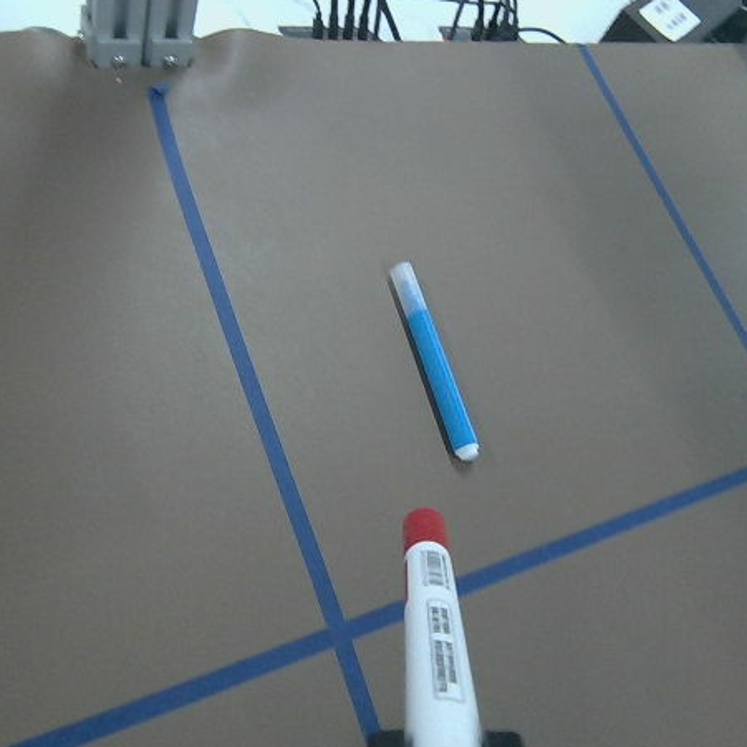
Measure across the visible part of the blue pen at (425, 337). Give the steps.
Real size ≈ 13.7 cm
Edges: (398, 263), (470, 459)
Size in the image = √((470 − 398)² + (459 − 263)²) = 209 px
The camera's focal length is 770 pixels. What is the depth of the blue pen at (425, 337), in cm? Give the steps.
Distance = focal length × real size / size in the image = 770 × 13.7 / 209 = 50.5 cm
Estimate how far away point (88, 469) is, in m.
0.39
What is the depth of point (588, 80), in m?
0.69
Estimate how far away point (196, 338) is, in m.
0.44
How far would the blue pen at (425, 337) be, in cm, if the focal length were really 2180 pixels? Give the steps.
Distance = focal length × real size / size in the image = 2180 × 13.7 / 209 = 142.9 cm
